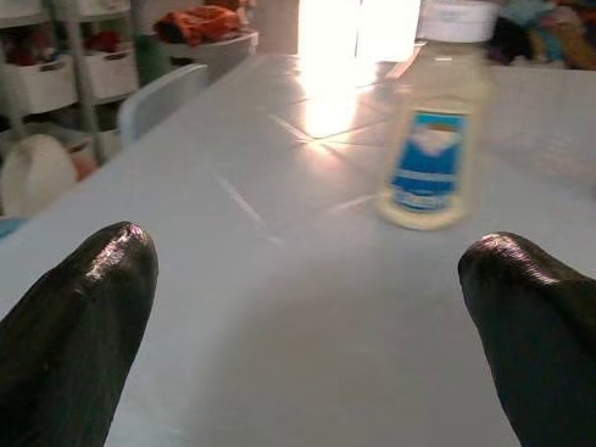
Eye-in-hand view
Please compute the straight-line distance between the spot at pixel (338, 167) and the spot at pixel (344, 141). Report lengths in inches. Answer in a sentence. The direct distance between the spot at pixel (338, 167) and the spot at pixel (344, 141) works out to 2.4 in.
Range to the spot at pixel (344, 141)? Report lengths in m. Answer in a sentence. The distance between the lens and the spot at pixel (344, 141) is 0.445 m.
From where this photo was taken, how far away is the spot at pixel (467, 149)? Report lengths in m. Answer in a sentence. Looking through the camera, the spot at pixel (467, 149) is about 0.280 m away.
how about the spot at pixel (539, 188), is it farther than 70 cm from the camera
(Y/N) N
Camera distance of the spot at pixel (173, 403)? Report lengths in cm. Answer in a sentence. The spot at pixel (173, 403) lies at roughly 18.6 cm from the camera.
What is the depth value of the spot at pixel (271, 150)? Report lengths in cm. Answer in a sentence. The spot at pixel (271, 150) is at a depth of 41.9 cm.
